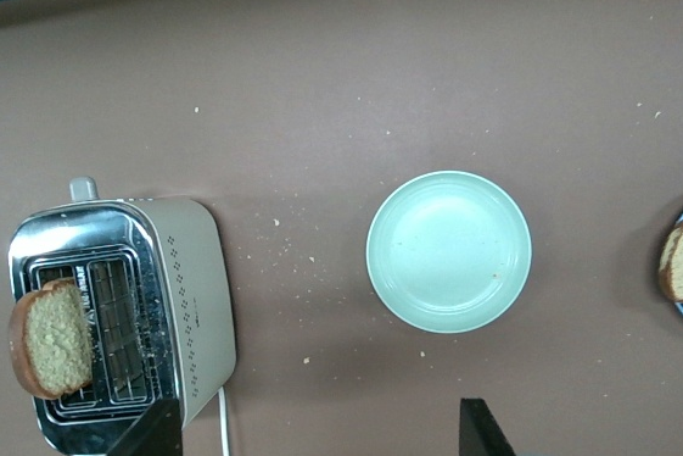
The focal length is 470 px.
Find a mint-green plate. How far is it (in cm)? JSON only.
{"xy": [449, 245], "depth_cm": 58.9}
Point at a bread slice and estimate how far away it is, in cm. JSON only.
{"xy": [51, 355], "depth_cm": 42.8}
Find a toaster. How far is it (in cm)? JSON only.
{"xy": [144, 260], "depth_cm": 43.5}
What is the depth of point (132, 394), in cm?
45.3
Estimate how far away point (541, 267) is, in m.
0.587
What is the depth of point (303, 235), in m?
0.607
